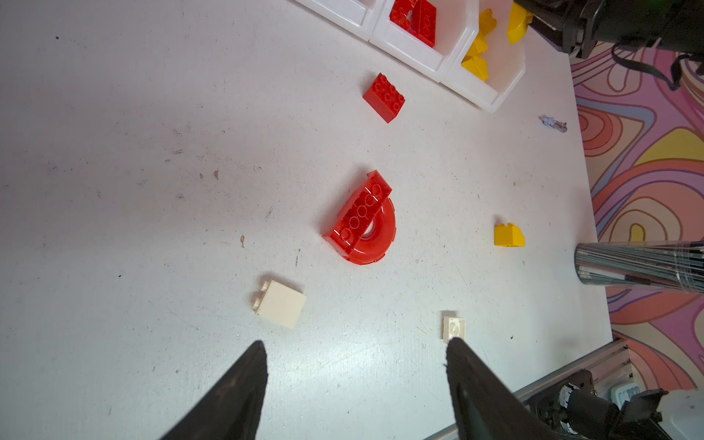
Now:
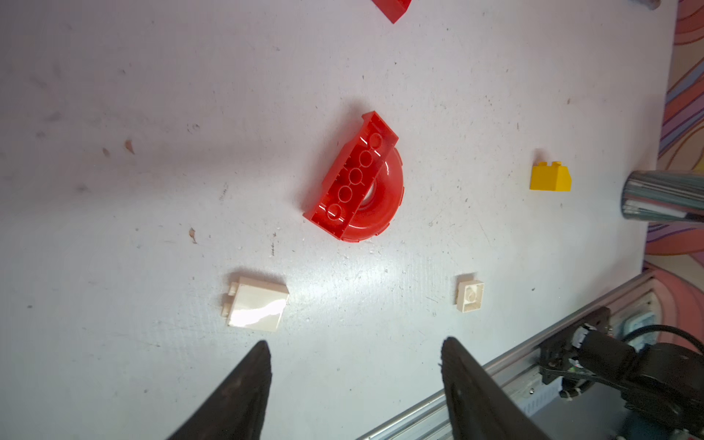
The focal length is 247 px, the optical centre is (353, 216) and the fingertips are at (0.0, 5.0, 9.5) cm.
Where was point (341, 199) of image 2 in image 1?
[351, 226]
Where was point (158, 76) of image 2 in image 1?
[243, 136]
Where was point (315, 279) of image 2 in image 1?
[325, 292]
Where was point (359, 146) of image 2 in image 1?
[365, 192]
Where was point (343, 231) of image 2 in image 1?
[350, 253]
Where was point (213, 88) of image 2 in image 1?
[274, 147]
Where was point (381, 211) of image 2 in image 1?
[379, 243]
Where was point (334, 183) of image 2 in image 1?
[347, 213]
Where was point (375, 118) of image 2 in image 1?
[376, 174]
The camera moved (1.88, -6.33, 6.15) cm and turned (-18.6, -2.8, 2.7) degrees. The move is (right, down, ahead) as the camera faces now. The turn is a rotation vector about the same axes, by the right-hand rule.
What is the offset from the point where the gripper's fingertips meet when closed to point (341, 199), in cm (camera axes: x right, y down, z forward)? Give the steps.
In image 1: (351, 226)
Lens distortion: small
Corrected for the turn = (351, 226) rotated by (18.6, 2.8, -2.7) degrees = (362, 144)
Parallax in y = 144 - 199 = -55 px
Pixels from centre = 144 - 216 = -72 px
Depth = (focal length * move down - pixels from centre * move ahead) / parallax = (247 * (-6.33) - (-72) * 6.15) / (-55) = (-1563.51 - (-442.8)) / (-55) = -1120.71 / (-55) = 20.4 cm
Right of the camera = (x - centre x) * depth / focal length = (341 - 353) * 20.4 / 247 = -1.0 cm
Down from the camera = (y - centre y) * depth / focal length = (199 - 216) * 20.4 / 247 = -1.4 cm
Offset = (right, down, depth) - fingertips = (-1.0, -1.4, 20.4) - (0.0, 5.0, 9.5) = (-1.0, -6.4, 10.9) cm
Between the fingers? no
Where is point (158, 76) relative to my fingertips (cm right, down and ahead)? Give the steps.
In image 1: (243, 136)
Lens distortion: small
Corrected for the turn = (243, 136) rotated by (18.6, 2.8, -2.7) degrees = (233, 43)
Parallax in x = 233 - 158 = 75 px
Pixels from centre = 233 - 353 = -120 px
Depth = (focal length * move right - pixels from centre * move ahead) / parallax = (247 * 1.88 - (-120) * 6.15) / 75 = (464.36 - (-738)) / 75 = 1202.36 / 75 = 16.0 cm
Right of the camera ≈ -12.6 cm
Down from the camera ≈ -8.5 cm
Offset = (right, down, depth) - fingertips = (-12.6, -8.5, 16.0) - (0.0, 5.0, 9.5) = (-12.6, -13.5, 6.5) cm
Between the fingers? no
